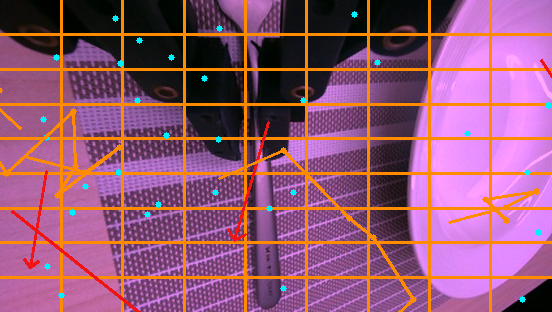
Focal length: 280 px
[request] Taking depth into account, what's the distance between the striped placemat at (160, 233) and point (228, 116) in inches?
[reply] 2.5 inches
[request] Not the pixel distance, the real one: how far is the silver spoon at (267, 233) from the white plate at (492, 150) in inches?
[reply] approx 7.0 inches
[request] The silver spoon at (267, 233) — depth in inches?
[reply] Somewhere near 5.1 inches.
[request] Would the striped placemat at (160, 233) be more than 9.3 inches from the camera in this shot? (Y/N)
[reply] N
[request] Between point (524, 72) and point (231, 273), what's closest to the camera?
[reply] Point (231, 273) is closest.
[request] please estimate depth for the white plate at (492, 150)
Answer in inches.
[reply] I'd say 7.8 inches.
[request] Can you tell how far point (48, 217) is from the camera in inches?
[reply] About 3.7 inches.
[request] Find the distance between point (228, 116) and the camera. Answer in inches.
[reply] Somewhere near 3.2 inches.
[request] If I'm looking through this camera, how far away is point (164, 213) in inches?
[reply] Somewhere near 4.4 inches.
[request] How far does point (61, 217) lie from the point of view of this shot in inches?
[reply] Somewhere near 3.8 inches.
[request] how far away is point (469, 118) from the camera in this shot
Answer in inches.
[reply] The camera is 7.0 inches from point (469, 118).
